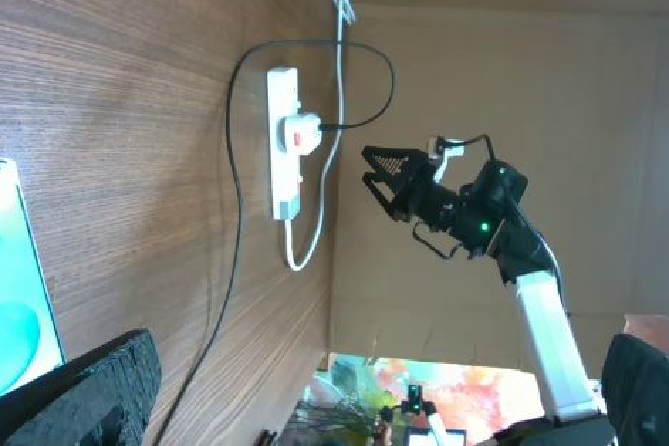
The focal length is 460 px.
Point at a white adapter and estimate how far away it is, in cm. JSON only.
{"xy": [294, 134], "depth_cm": 58.2}
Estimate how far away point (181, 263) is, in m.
0.412
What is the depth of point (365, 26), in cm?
95.7
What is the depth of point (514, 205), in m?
0.616
